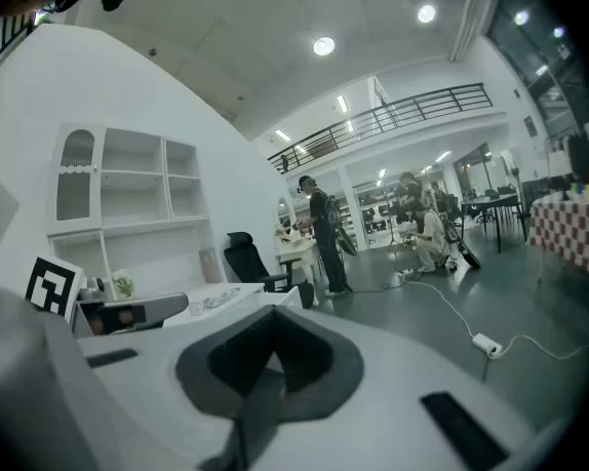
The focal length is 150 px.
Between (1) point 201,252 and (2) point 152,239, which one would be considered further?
(1) point 201,252

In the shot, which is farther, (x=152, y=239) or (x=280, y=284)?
(x=280, y=284)

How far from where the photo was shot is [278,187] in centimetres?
241.5

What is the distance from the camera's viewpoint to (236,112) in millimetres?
3715

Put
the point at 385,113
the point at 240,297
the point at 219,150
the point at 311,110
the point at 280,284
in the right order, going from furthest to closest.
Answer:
the point at 311,110, the point at 385,113, the point at 280,284, the point at 219,150, the point at 240,297

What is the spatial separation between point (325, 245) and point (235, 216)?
3.777 feet

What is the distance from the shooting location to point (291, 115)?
13.099 ft

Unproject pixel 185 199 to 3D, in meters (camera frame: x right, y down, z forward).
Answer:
(-0.875, -0.289, 1.057)

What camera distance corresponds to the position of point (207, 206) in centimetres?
100.7

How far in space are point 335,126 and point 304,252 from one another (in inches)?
146.57

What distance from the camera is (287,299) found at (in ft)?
2.24

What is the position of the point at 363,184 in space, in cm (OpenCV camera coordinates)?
(182.8, -132.7, 381.0)

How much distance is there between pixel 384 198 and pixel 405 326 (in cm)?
333.6

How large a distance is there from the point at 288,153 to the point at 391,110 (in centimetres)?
303.9

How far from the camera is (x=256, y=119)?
386.3cm

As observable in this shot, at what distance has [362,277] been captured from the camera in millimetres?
2314

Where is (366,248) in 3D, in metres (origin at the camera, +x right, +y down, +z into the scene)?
(1.852, 0.344, 3.819)

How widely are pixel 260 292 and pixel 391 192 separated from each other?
13.024ft

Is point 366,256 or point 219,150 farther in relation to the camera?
point 366,256

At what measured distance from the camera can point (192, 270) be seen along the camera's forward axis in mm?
1027

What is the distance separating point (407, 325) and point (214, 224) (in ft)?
6.14

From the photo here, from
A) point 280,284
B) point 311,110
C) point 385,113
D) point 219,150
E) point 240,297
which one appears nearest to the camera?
point 240,297

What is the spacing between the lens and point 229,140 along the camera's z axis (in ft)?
5.26
